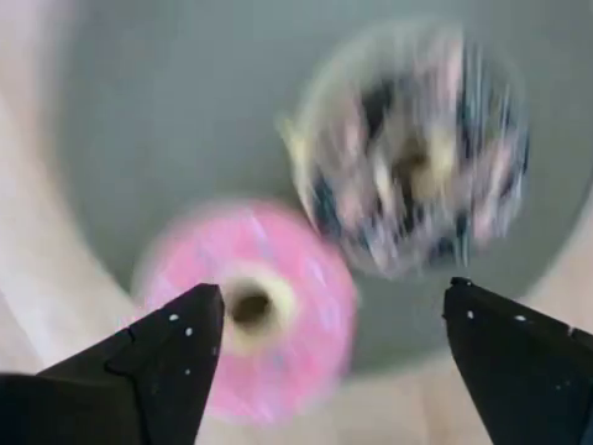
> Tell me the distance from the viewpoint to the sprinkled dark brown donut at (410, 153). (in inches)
About 5.8 in.
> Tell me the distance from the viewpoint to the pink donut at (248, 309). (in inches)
About 6.1 in.
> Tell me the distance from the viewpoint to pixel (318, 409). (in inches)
About 8.3 in.
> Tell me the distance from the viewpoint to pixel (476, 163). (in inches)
About 5.8 in.
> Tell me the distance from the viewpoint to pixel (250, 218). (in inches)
About 5.7 in.
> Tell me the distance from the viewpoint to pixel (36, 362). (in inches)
About 8.4 in.
